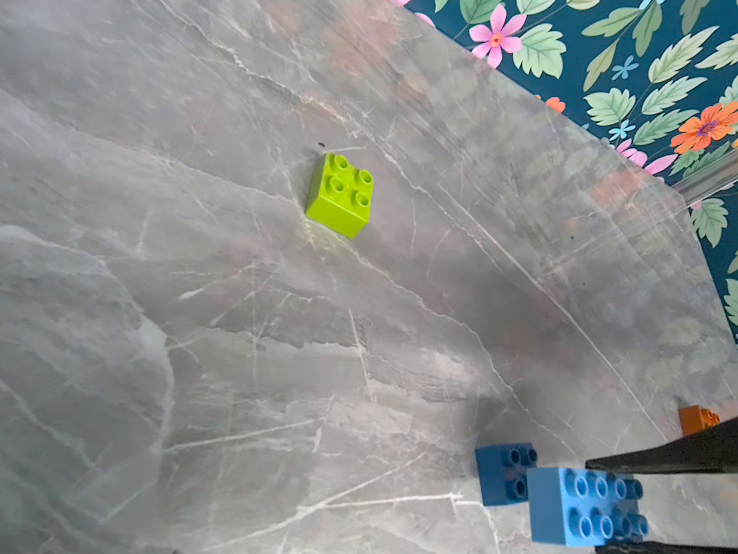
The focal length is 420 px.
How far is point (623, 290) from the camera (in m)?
0.453
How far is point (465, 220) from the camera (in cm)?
32.9
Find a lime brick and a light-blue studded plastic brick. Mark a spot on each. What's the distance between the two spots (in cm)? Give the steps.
Lime brick: at (340, 192), depth ≈ 23.1 cm
Light-blue studded plastic brick: at (583, 504), depth ≈ 19.1 cm
Offset in the image plane ≈ 18.6 cm
Depth offset = 23.1 - 19.1 = 4.0 cm
Distance = √(offset in the image plane² + depth offset²) = √(18.6² + 4.0²) = 19.0 cm
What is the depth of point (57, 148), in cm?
17.9
